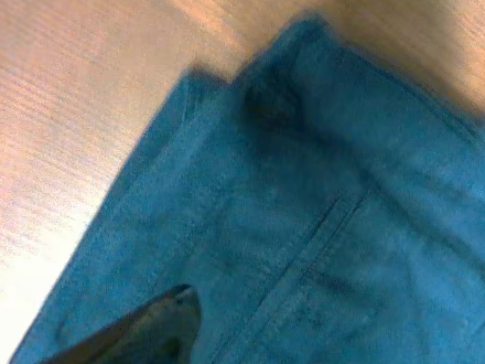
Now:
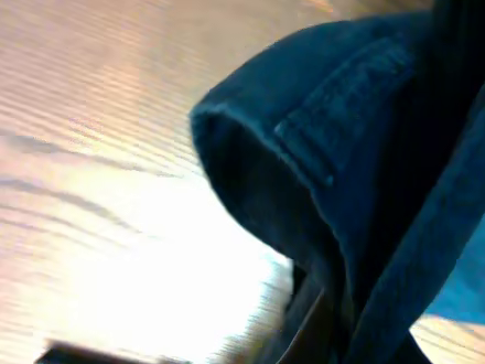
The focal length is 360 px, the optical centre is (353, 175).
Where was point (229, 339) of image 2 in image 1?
out of view
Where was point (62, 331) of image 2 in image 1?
out of view
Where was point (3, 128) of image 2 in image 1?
out of view
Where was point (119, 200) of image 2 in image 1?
out of view
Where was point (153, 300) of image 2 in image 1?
out of view
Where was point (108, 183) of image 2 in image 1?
out of view
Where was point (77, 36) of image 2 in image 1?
out of view
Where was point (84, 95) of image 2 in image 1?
out of view
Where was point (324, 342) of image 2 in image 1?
on the gripper
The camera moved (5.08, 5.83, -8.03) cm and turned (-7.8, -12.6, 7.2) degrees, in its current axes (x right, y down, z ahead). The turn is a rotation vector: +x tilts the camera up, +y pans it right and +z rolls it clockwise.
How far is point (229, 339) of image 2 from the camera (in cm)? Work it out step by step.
In image 1: out of view, so can't triangulate
Depth ≈ 36.2 cm
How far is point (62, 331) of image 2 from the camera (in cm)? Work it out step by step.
In image 1: out of view, so can't triangulate
Depth ≈ 34.9 cm
